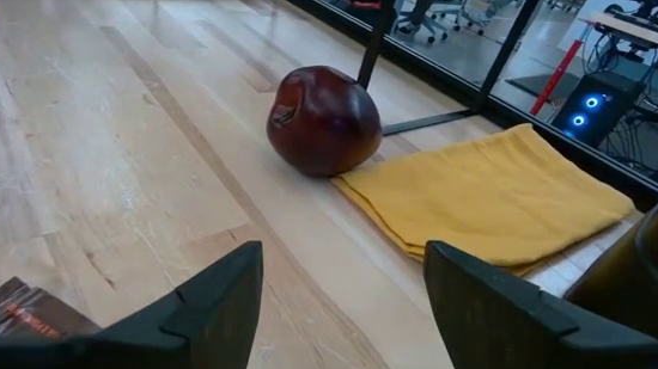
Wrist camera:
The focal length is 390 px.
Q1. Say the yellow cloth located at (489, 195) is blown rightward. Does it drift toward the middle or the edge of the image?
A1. The edge.

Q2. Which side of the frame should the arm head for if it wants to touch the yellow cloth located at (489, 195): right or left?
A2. Right.

